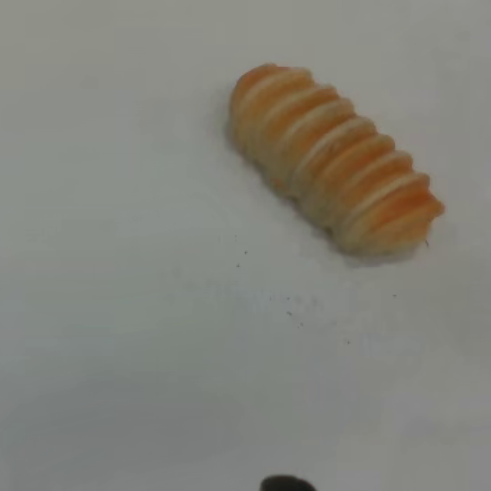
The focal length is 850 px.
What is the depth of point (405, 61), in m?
0.554
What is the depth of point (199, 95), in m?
0.553
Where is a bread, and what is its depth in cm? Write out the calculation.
Position in the image: (335, 162)
Endpoints: (239, 81), (420, 243)
Size in the image = √((420 - 239)² + (243 - 81)²) = 243 px
True size ≈ 14.6 cm
Depth = focal length · true size / size in the image = 850 · 14.6 / 243 = 51.1 cm
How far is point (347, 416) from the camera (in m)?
0.447
